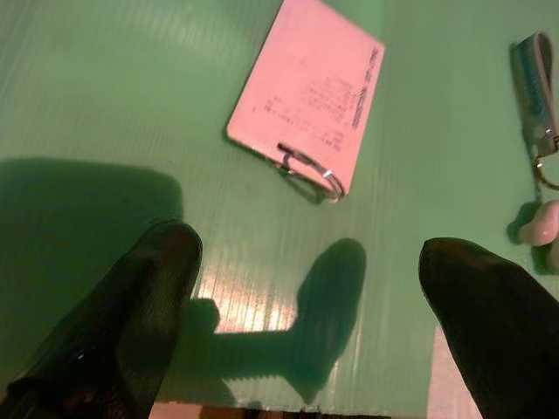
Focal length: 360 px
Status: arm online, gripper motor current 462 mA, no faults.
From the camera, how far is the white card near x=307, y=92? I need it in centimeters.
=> 13.4
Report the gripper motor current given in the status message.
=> The gripper motor current is 462 mA.
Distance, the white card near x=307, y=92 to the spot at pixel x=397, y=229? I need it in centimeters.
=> 6.5
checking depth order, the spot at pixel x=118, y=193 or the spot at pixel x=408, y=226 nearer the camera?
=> spot at pixel x=118, y=193
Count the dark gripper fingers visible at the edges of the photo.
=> There are two dark gripper fingers visible.
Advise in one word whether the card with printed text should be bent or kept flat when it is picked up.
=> Flat
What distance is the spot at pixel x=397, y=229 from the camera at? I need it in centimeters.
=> 14.6
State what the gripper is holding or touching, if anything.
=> The gripper isn't holding anything.
